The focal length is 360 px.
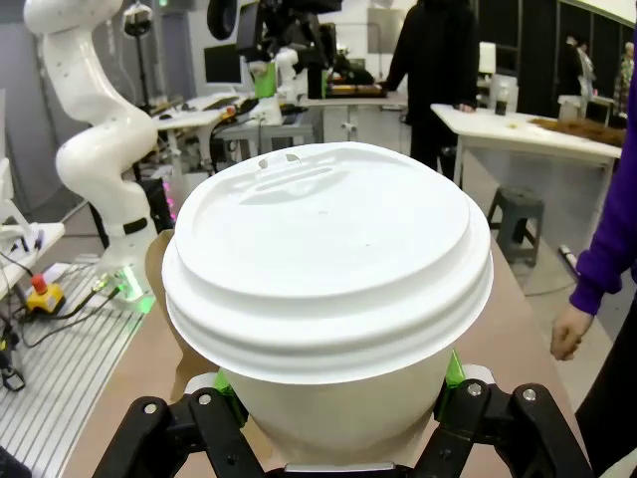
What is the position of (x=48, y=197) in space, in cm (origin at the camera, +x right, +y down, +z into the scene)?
(-266.1, -49.4, 284.1)

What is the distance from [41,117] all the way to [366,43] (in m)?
5.066

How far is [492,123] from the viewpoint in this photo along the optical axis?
1.505m

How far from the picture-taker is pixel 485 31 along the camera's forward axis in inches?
196.06

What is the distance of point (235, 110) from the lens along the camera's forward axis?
2.343 metres

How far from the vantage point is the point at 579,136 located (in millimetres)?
1444

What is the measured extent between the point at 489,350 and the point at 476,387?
15.51 inches

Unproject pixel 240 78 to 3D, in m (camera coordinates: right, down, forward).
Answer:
(-0.621, -1.342, 2.613)

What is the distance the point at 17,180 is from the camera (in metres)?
2.387

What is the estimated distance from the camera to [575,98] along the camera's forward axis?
11.302 ft

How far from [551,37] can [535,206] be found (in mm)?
5332

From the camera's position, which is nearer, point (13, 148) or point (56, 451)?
point (56, 451)

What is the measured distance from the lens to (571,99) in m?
3.444

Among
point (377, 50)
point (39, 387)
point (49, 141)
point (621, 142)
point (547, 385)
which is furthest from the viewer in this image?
point (377, 50)

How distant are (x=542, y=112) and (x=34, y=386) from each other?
23.945 feet

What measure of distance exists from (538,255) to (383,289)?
244.7 cm

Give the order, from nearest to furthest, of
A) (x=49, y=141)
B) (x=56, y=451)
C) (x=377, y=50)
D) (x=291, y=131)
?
(x=56, y=451), (x=291, y=131), (x=49, y=141), (x=377, y=50)

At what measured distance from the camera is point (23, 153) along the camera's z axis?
241.2 cm

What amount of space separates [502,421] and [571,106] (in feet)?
16.127

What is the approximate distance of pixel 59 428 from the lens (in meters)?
0.473

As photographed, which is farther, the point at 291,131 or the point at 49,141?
the point at 49,141

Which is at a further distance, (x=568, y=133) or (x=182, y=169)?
(x=182, y=169)

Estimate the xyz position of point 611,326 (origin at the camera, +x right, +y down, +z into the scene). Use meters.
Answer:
(1.562, 0.417, 1.449)
